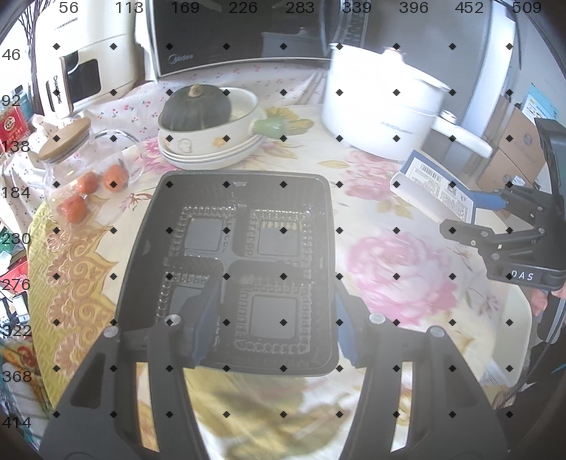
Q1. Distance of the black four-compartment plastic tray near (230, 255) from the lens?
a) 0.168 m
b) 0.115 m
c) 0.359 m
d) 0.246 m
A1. b

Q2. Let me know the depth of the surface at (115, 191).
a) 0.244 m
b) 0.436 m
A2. a

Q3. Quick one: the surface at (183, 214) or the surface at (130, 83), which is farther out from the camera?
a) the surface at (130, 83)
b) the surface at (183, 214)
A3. a

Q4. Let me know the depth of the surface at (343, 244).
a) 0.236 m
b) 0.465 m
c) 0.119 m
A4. a

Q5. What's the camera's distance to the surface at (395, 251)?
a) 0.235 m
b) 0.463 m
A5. a

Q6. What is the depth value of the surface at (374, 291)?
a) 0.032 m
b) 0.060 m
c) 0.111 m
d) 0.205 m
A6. d

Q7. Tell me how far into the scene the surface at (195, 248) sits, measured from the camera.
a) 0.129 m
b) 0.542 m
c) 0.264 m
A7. a

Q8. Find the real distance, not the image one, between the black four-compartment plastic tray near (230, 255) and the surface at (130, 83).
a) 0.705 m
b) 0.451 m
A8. b

